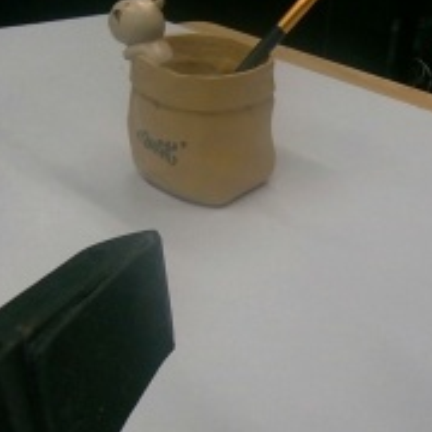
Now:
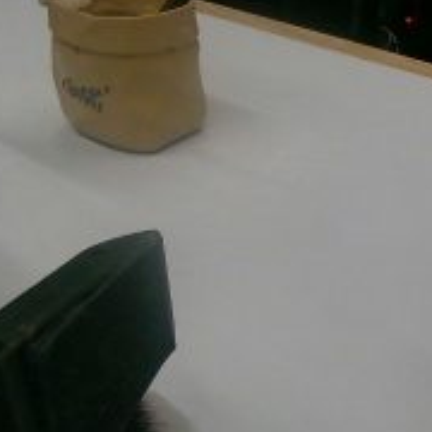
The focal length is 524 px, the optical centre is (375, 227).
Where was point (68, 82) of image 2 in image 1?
[144, 134]
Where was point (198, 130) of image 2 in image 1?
[264, 183]
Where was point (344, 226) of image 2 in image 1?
[418, 297]
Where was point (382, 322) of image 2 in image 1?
out of view
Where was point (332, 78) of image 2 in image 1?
[391, 127]
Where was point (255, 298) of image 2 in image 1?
[334, 377]
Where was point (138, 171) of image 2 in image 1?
[207, 226]
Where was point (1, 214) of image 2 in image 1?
hidden
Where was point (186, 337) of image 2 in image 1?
[267, 420]
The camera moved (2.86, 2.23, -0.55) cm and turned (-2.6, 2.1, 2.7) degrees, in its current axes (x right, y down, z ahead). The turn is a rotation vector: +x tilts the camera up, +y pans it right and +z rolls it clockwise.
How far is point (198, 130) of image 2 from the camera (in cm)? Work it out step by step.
Same point in image 1: (264, 183)
Lens distortion: small
With the camera's turn undone = (264, 183) rotated by (2.6, -2.1, -2.7) degrees = (241, 164)
Disparity in x = 241 - 198 = 43 px
Pixels from centre = 241 - 375 = -134 px
Depth = (focal length * move right - pixels from centre * move ahead) / disparity = (524 * 2.86 - (-134) * (-0.55)) / 43 = (1498.64 - 73.7) / 43 = 1424.94 / 43 = 33.1 cm
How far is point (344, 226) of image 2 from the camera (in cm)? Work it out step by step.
Same point in image 1: (418, 297)
Lens distortion: small
With the camera's turn undone = (418, 297) rotated by (2.6, -2.1, -2.7) degrees = (401, 271)
Disparity in x = 401 - 344 = 57 px
Pixels from centre = 401 - 375 = 26 px
Depth = (focal length * move right - pixels from centre * move ahead) / disparity = (524 * 2.86 - 26 * (-0.55)) / 57 = (1498.64 - (-14.3)) / 57 = 1512.94 / 57 = 26.5 cm
